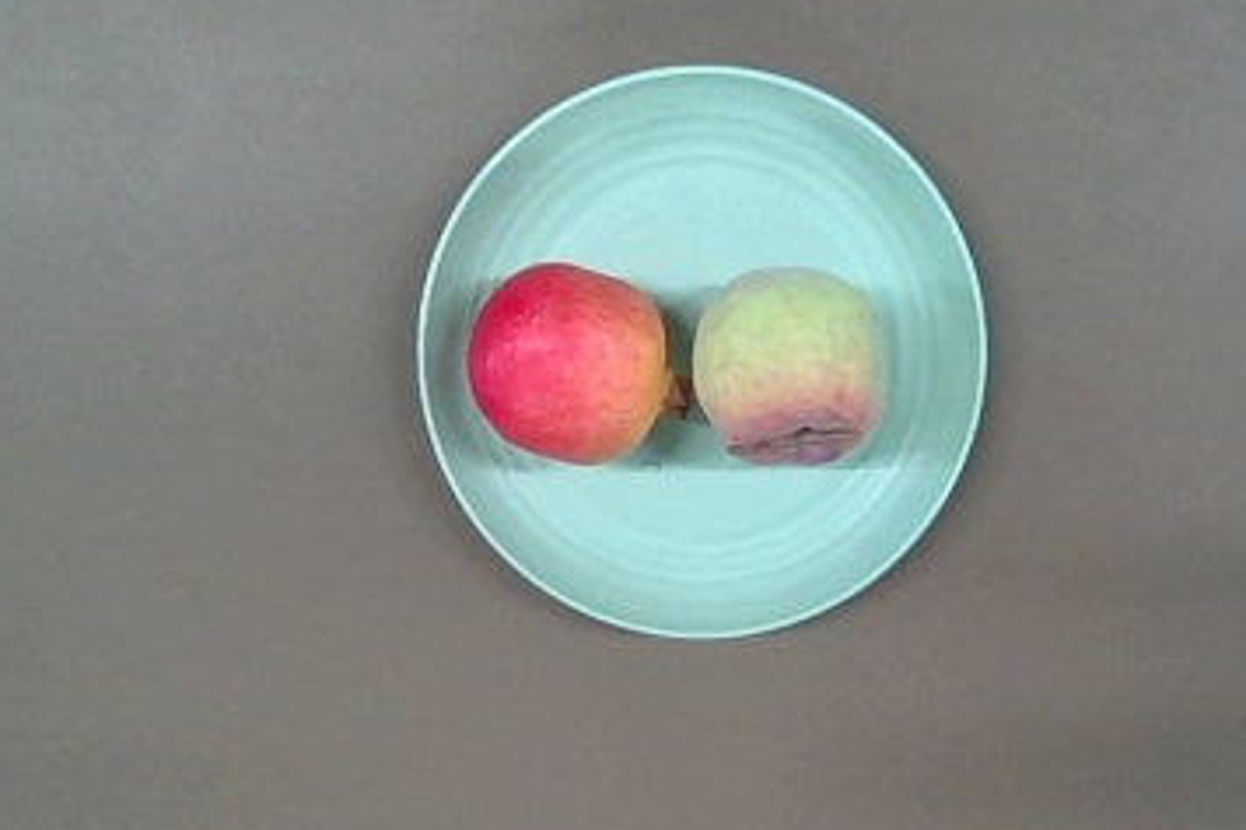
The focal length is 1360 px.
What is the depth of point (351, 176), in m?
0.55
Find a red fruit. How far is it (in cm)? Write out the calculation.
Position in the image: (572, 379)
Edges: (536, 268), (603, 459)
Apparent size = sqrt((603 - 536)^2 + (459 - 268)^2) = 202 px
Actual size: about 7.5 cm
Distance = focal length * actual size / apparent size = 1360 * 7.5 / 202 = 50.5 cm
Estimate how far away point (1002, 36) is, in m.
0.53
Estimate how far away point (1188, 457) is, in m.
0.56
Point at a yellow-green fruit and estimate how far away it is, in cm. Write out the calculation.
Position in the image: (792, 358)
Edges: (789, 267), (789, 464)
Apparent size = 464 - 267 = 197 px
Actual size: about 7.3 cm
Distance = focal length * actual size / apparent size = 1360 * 7.3 / 197 = 50.4 cm
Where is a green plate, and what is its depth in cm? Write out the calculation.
Position in the image: (673, 183)
Edges: (703, 68), (703, 635)
Apparent size = 635 - 68 = 567 px
Actual size: about 22.5 cm
Distance = focal length * actual size / apparent size = 1360 * 22.5 / 567 = 54.0 cm
